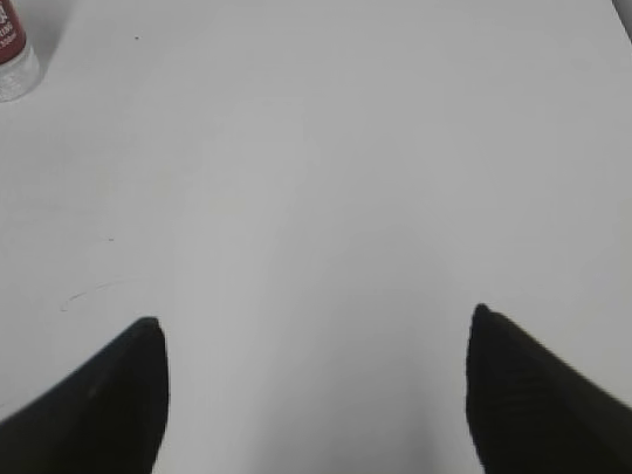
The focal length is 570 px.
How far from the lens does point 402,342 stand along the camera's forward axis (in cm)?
35.6

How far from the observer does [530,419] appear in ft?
0.297

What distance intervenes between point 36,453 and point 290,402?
27.0 centimetres

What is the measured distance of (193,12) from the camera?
54.1 centimetres

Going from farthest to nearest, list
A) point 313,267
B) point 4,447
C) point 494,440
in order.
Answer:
1. point 313,267
2. point 494,440
3. point 4,447

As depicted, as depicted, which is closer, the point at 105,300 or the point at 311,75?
the point at 105,300

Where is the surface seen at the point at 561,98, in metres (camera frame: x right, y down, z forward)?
(0.207, -0.117, 0.485)

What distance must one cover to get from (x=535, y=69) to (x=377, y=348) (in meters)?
0.307

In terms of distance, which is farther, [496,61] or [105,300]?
[496,61]

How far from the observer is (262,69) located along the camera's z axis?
0.497 m

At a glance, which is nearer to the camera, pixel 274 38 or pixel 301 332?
pixel 301 332

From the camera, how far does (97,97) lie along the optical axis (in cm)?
47.3

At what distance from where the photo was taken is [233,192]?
420 mm

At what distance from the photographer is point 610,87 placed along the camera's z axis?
495 millimetres

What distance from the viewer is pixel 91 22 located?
1.731 feet

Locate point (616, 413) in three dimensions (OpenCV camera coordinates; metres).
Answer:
(0.042, 0.025, 0.081)

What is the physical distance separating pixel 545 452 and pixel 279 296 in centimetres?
29.3

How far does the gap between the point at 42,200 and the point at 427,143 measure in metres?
0.289

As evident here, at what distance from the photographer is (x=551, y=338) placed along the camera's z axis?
1.181 feet

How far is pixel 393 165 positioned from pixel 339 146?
1.77 inches

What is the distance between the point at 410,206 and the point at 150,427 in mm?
329

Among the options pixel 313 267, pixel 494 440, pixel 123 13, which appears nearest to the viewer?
pixel 494 440

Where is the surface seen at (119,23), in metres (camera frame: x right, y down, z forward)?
(-0.179, -0.194, 0.528)
